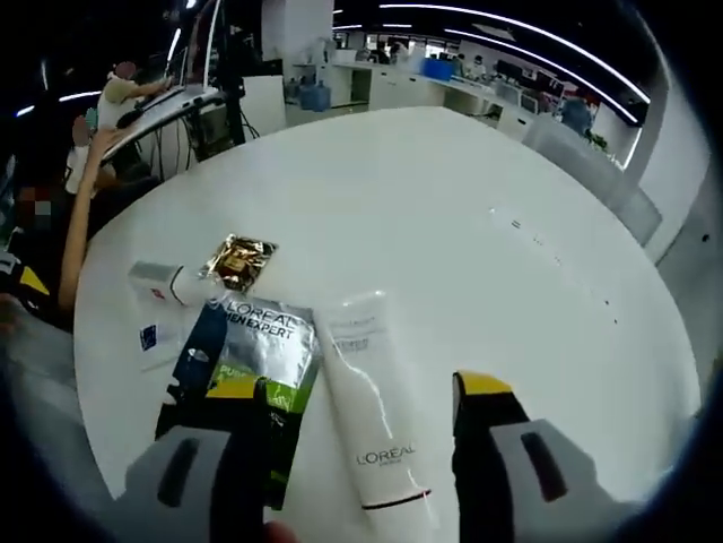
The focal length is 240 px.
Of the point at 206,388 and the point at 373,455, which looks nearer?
the point at 373,455

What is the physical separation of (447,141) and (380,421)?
1.758 feet

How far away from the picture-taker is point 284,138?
1.355ft

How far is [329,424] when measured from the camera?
134 millimetres

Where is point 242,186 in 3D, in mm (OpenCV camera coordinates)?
(-170, -123, 299)

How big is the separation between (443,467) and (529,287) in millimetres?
201

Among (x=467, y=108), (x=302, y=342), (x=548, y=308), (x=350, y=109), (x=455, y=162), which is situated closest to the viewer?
(x=302, y=342)

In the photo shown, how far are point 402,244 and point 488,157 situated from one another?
379 millimetres

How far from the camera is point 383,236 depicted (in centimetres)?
24.4

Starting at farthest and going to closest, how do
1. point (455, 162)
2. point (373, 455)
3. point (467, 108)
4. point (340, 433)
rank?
point (467, 108) → point (455, 162) → point (340, 433) → point (373, 455)

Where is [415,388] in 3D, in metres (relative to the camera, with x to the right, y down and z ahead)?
(0.040, 0.084, 0.153)

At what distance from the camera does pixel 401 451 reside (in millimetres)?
103

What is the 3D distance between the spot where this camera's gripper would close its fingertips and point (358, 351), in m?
0.044

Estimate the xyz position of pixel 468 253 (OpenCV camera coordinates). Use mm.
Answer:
(117, -18, 238)

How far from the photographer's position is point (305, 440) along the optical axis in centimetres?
12.5

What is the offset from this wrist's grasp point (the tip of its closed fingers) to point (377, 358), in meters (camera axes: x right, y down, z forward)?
(0.002, 0.009, 0.039)

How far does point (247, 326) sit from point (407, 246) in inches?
6.64

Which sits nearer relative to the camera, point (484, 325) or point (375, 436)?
point (375, 436)

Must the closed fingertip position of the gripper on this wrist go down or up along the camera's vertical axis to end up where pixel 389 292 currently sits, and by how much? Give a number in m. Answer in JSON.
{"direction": "up", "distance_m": 0.037}

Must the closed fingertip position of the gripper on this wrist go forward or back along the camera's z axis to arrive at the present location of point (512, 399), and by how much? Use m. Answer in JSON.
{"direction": "back", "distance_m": 0.055}

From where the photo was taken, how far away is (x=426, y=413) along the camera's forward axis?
0.464 feet

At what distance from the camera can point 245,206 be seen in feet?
0.885

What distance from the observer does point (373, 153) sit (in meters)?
0.373

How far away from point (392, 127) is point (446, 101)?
237.8 centimetres

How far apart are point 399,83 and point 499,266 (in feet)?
8.570

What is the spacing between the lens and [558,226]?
11.72 inches

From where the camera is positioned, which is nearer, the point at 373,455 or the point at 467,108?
the point at 373,455
